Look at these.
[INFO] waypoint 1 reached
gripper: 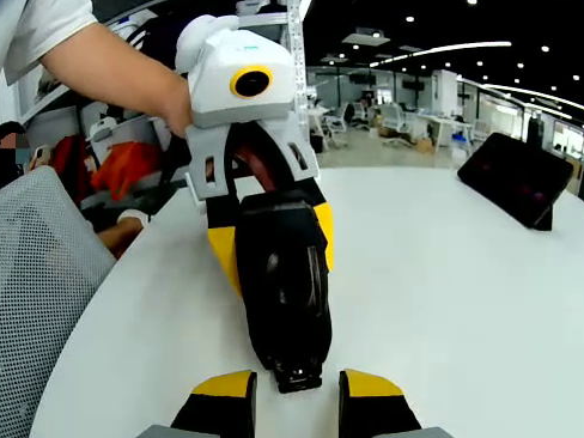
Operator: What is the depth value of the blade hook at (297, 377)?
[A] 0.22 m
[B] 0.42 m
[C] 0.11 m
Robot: C
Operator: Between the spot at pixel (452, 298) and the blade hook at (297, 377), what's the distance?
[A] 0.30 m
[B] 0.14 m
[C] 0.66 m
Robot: B
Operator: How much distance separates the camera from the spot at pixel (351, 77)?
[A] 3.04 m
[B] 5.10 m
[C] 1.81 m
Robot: B
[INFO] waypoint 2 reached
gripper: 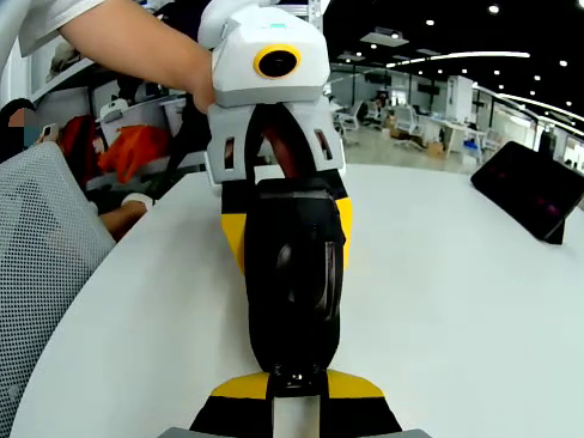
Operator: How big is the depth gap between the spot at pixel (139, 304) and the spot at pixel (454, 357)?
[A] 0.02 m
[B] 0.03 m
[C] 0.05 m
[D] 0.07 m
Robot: C
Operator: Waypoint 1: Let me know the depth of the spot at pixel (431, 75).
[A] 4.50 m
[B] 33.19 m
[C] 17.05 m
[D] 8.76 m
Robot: A
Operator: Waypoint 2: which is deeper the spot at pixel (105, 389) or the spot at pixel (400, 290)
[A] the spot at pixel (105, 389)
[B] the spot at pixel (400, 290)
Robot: B
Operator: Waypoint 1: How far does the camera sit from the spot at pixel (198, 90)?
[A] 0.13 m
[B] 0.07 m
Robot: A
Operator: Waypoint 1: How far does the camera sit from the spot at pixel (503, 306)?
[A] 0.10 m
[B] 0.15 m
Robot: B
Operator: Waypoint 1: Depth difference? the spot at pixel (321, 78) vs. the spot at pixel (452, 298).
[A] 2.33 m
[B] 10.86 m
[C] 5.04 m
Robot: C
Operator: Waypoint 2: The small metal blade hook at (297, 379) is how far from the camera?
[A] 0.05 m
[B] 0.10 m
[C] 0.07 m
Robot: B
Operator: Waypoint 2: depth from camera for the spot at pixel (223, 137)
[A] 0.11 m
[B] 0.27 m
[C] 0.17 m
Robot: C
